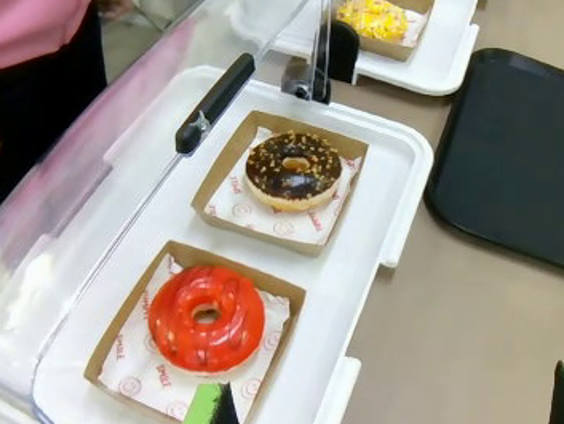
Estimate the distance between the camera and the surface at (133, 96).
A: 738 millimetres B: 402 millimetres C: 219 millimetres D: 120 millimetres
B
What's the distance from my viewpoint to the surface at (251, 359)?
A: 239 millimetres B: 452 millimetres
B
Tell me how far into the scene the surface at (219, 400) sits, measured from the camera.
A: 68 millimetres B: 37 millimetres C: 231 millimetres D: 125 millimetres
D
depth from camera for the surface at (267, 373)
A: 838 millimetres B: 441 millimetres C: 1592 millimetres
B
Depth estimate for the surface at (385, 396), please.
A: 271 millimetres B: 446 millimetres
B
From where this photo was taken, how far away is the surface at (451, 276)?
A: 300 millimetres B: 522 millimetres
B
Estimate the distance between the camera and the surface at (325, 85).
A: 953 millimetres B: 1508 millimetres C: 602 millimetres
C
